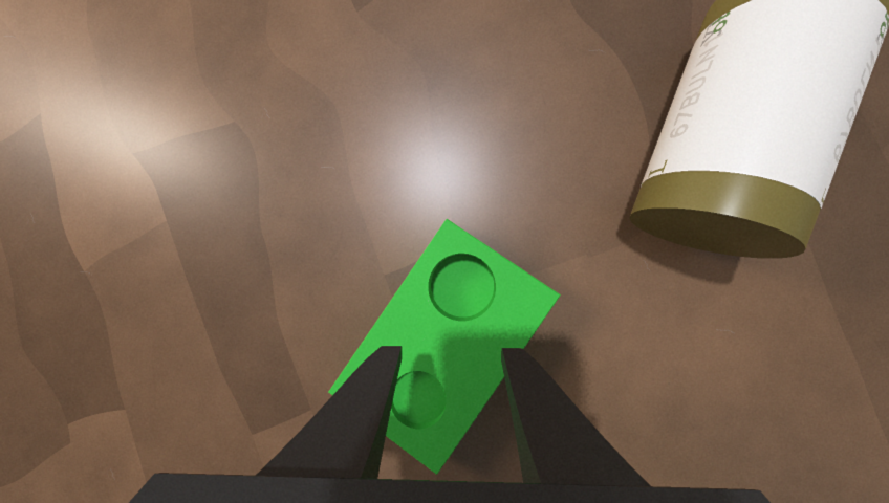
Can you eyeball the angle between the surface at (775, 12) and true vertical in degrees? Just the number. 50
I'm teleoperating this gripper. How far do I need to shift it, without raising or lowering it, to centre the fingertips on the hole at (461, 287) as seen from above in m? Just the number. 0.019
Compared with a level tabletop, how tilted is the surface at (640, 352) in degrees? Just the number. 0
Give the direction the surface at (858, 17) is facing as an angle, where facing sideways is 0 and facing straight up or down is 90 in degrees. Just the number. 82
